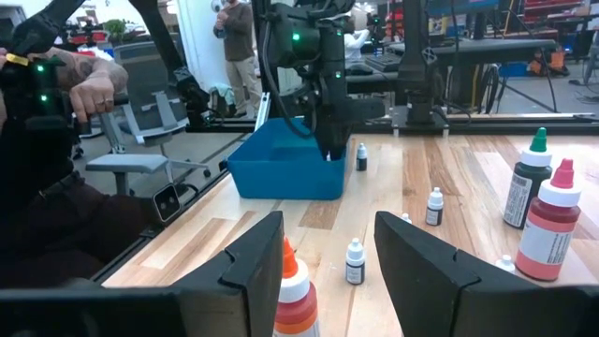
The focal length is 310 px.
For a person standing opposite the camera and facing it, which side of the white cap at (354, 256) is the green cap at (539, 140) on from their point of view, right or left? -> Left.
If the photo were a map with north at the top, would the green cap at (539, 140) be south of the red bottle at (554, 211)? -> No.
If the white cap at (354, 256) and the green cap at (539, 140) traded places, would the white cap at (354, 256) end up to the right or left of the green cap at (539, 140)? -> Right.
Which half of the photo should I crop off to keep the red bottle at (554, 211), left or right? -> Left.
